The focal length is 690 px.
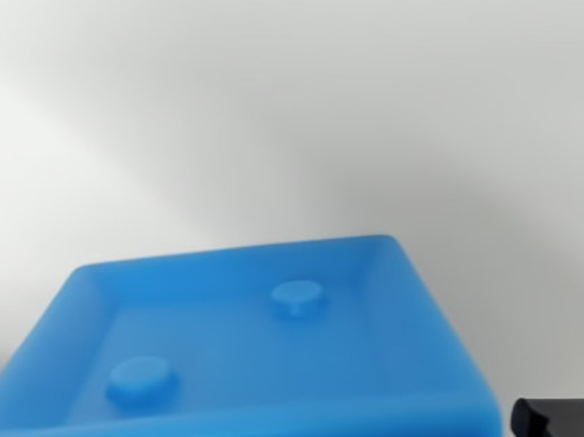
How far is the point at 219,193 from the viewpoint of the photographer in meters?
0.112

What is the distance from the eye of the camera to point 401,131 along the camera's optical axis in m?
0.111

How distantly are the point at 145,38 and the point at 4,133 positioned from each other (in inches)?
1.07

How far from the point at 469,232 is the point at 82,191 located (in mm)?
64

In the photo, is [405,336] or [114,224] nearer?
[405,336]

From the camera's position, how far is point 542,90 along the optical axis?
11.1cm

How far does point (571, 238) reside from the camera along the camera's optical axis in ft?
0.386

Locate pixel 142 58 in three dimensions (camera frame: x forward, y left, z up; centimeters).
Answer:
(10.6, 2.3, 2.5)

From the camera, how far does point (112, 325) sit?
9.5cm

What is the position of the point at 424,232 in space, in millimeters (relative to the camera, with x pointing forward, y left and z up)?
(116, -22, -2)

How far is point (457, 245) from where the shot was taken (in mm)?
117

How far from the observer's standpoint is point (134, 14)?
0.343 ft

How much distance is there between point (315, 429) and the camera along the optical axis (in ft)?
0.223

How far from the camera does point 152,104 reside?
0.108 metres

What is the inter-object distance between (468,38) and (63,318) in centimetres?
7.3

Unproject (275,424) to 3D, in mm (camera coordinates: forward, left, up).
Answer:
(68, 2, -20)

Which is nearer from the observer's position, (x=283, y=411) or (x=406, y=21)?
(x=283, y=411)

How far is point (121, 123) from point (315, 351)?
0.166 feet

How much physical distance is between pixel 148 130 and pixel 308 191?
0.090ft

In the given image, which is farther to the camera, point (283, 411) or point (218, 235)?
point (218, 235)
